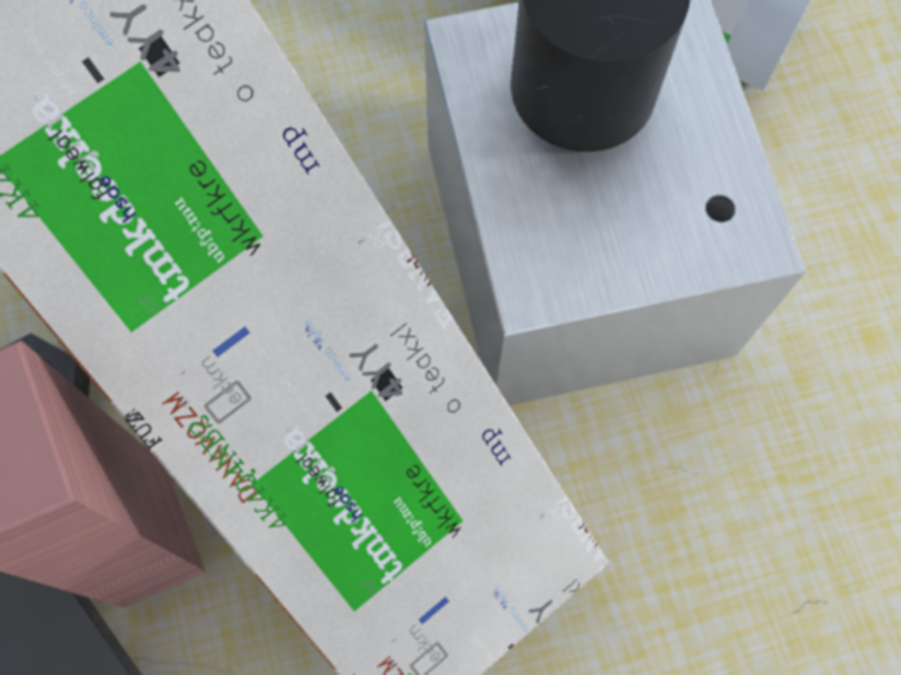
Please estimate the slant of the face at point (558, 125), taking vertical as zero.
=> ~0°
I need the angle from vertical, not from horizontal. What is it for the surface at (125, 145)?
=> ~51°
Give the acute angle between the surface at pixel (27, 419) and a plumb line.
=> ~90°
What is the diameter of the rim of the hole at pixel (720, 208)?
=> ~0.7 cm
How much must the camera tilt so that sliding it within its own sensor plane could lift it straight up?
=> ~72°
